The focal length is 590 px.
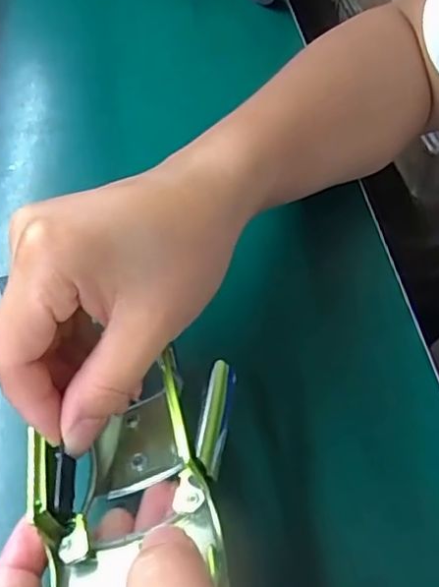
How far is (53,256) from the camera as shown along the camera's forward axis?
0.563ft

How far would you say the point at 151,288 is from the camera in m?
0.190

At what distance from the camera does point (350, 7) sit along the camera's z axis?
1.801 ft

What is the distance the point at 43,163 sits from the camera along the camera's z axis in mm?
349

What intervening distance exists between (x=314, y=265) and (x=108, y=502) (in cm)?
14.9

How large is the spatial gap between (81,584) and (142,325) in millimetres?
80

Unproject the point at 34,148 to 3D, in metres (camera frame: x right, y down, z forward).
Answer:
(-0.116, -0.090, 0.349)

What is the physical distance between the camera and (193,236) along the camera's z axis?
19.7 centimetres

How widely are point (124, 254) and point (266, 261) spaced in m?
0.120

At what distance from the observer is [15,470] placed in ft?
0.799

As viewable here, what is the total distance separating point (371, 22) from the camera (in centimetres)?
32.2

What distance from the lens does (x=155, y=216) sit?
0.188m

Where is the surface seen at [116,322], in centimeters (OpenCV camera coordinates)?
(-3.3, 0.8, 18.7)

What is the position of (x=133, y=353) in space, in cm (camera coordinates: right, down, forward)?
(-2.8, 1.8, 19.0)

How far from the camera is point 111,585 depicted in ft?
0.610
